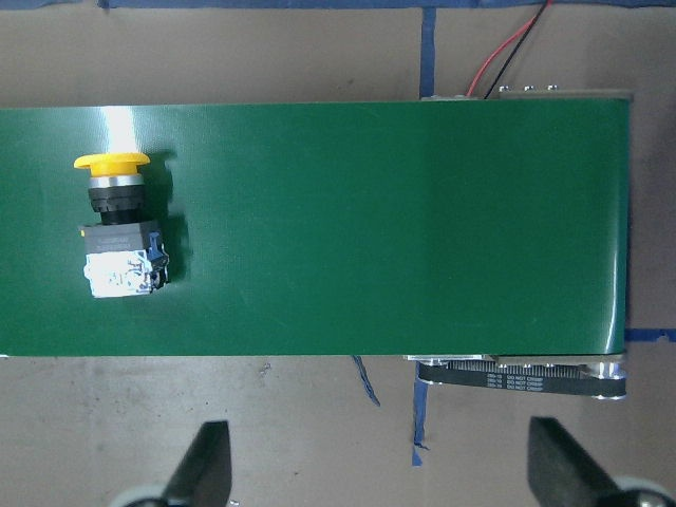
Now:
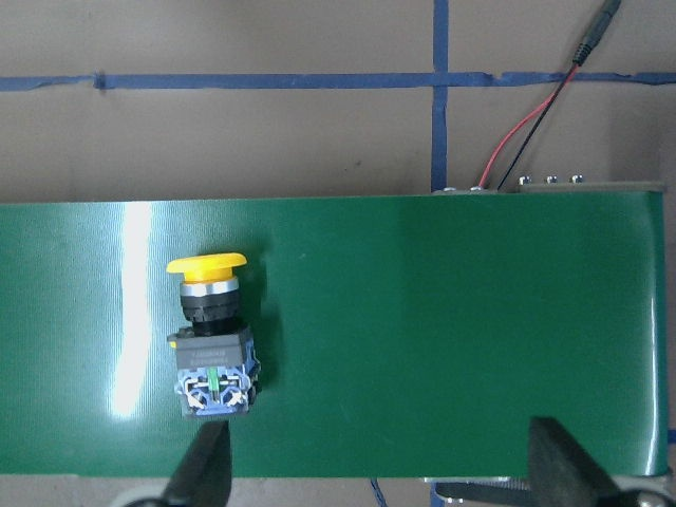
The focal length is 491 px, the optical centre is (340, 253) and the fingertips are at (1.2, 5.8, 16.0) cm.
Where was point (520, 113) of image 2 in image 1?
[504, 34]
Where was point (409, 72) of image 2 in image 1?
out of view
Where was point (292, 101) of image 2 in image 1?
[287, 21]
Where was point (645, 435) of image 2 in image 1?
[605, 319]
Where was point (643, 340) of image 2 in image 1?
[605, 233]
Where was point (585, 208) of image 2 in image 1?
[557, 114]
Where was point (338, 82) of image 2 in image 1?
[332, 2]
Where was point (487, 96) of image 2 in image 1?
[473, 17]
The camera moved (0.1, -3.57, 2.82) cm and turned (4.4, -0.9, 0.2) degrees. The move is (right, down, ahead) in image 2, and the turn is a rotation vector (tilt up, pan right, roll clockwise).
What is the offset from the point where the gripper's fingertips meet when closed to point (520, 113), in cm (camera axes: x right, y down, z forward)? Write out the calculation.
In image 1: (504, 34)
Lens distortion: small
Without the rotation = (504, 34) rotated by (-4.4, 0.9, -0.2) degrees = (507, 76)
Parallax in y = 76 - 113 = -37 px
Pixels from centre = 76 - 253 = -177 px
Depth = (focal length · move down - pixels from centre · move ahead) / parallax = (491 · (-3.57) - (-177) · 2.82) / (-37) = (-1752.87 - (-499.14)) / (-37) = -1253.73 / (-37) = 33.9 cm
Right of the camera = (x - centre x) · depth / focal length = (520 - 340) · 33.9 / 491 = 12.4 cm
Down from the camera = (y - centre y) · depth / focal length = (113 - 253) · 33.9 / 491 = -9.7 cm
Offset = (right, down, depth) - fingertips = (12.4, -9.7, 33.9) - (1.2, 5.8, 16.0) = (11.2, -15.5, 17.9) cm
Between the fingers? no
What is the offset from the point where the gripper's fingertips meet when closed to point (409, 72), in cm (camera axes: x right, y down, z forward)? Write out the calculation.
In image 1: out of view, so can't triangulate
Depth by eye ≈ 33.8 cm
Right of the camera = (x - centre x) · depth / focal length = (409 - 340) · 33.8 / 491 = 4.7 cm
Down from the camera = (y - centre y) · depth / focal length = (72 - 253) · 33.8 / 491 = -12.5 cm
Offset = (right, down, depth) - fingertips = (4.7, -12.5, 33.8) - (1.2, 5.8, 16.0) = (3.5, -18.3, 17.8) cm
Between the fingers? no
